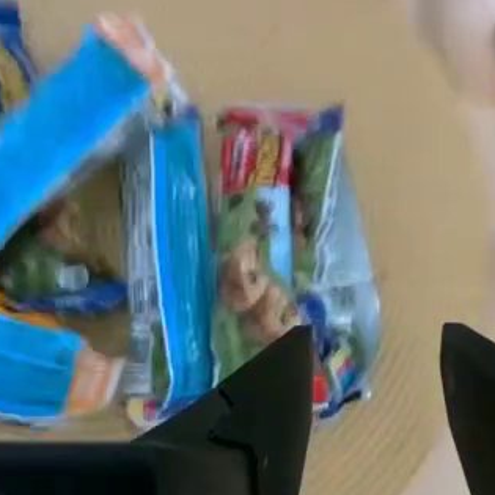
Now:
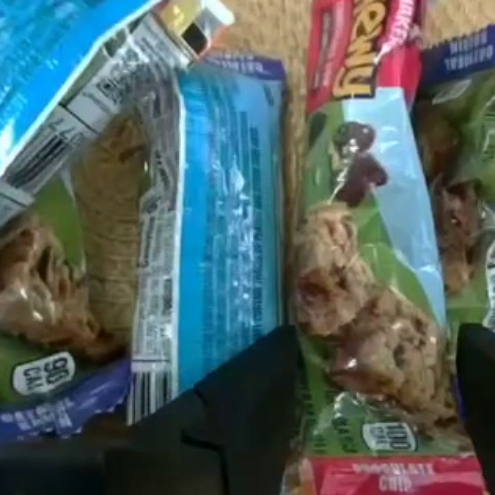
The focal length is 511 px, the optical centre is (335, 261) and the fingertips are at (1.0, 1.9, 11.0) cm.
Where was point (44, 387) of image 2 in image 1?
[70, 283]
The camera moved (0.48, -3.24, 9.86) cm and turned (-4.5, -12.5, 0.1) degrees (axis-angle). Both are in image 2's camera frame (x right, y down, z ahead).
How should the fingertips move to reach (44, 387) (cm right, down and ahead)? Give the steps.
Match in image 1: (70, 283)
Lens distortion: small
Corrected for the turn = (70, 283) rotated by (4.5, 12.5, -0.1) degrees = (199, 243)
Disparity in x = 199 - 44 = 155 px
Pixels from centre = 199 - 335 = -136 px
Depth = (focal length × move right - pixels from centre × move ahead) / disparity = (511 × 0.48 - (-136) × 9.86) / 155 = (245.28 - (-1340.96)) / 155 = 1586.24 / 155 = 10.2 cm
Right of the camera = (x - centre x) × depth / focal length = (44 - 335) × 10.2 / 511 = -5.8 cm
Down from the camera = (y - centre y) × depth / focal length = (387 - 261) × 10.2 / 511 = 2.5 cm
From the fingertips = (right, down, depth) - fingertips = (-5.8, 2.5, 10.2) - (1.0, 1.9, 11.0) = (-6.8, 0.6, -0.8) cm
Between the fingers? no
